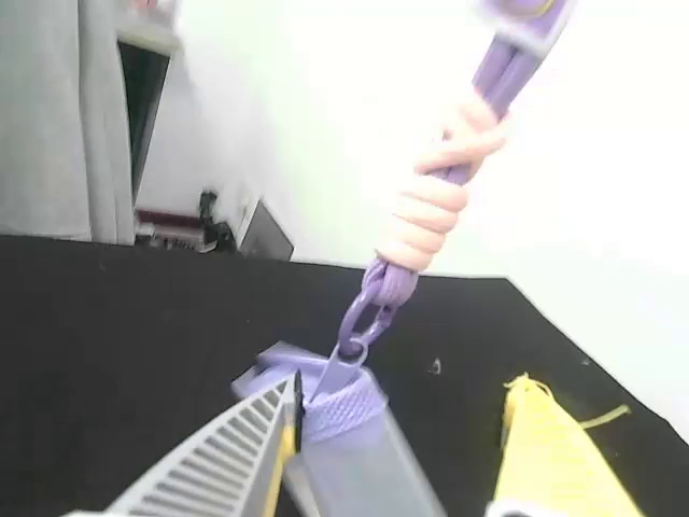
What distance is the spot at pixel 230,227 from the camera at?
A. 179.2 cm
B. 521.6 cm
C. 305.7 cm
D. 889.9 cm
A
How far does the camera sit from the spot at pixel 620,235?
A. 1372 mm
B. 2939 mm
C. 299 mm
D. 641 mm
D
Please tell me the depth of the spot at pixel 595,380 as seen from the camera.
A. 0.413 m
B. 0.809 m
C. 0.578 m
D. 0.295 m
C
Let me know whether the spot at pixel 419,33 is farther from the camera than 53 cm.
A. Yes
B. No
A
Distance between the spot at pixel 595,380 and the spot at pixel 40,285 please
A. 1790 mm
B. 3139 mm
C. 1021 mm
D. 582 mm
D
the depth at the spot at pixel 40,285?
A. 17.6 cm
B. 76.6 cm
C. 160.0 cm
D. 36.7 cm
D
